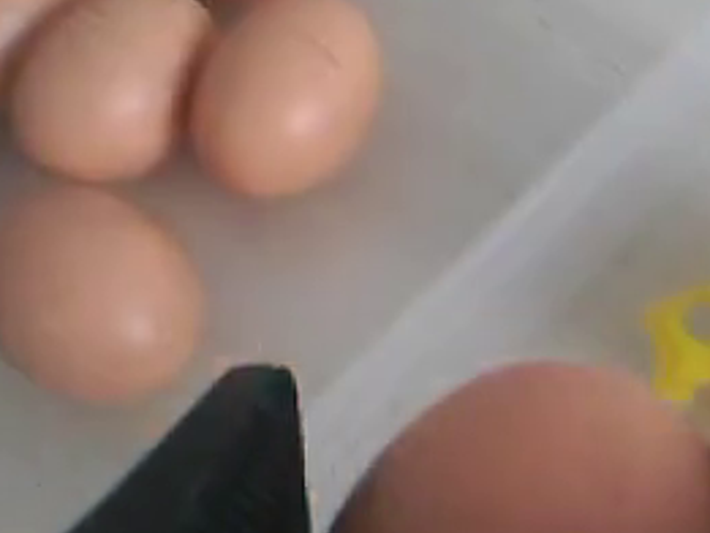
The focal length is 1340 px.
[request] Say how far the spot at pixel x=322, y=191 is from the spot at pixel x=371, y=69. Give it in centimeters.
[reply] Around 4.0 centimeters.
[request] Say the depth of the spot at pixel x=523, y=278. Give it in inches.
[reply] Looks like 11.4 inches.
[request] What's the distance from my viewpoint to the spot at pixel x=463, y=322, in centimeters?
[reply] Estimated at 28.0 centimeters.
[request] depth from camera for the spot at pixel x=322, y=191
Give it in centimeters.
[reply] It's roughly 35.3 centimeters from the lens.
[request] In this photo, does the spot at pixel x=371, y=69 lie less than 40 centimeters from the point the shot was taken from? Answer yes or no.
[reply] Yes.
